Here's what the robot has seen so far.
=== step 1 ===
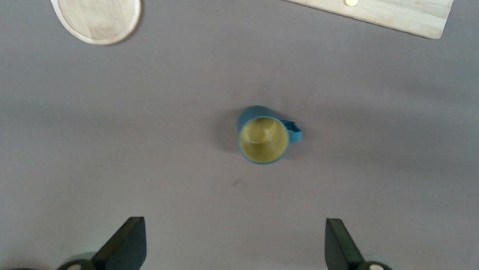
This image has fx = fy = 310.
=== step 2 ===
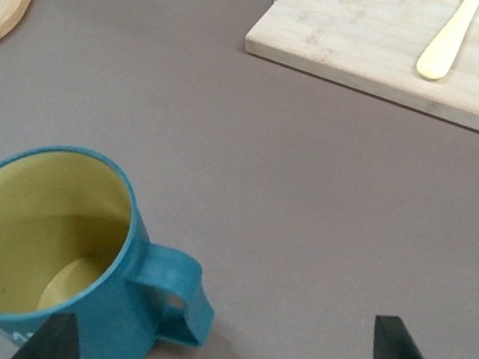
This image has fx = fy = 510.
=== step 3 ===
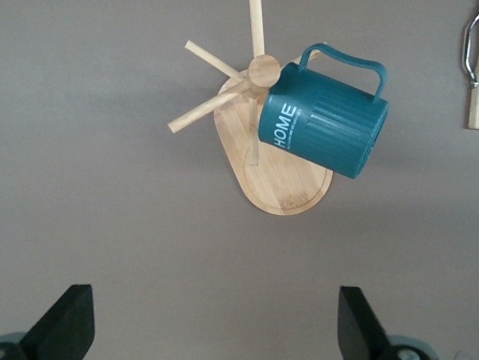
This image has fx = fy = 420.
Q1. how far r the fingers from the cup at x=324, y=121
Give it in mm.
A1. 223 mm

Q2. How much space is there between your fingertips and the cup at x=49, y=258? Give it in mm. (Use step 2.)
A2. 161 mm

